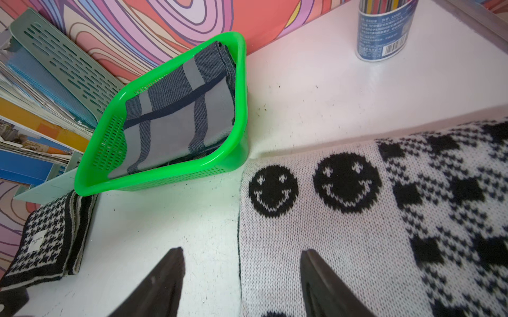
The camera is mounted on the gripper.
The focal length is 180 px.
1. What forward advance puts the fingertips level with the bright green basket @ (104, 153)?
Roughly 0.298 m.
2. gripper has to go right for the black-and-white smiley knit?
yes
3. How far forward, along the gripper's axis, is the black-and-white smiley knit from the tips of the jaws?
Still 0.067 m.
4. Does the bright green basket sit on the left-hand side of the gripper in this picture?
yes
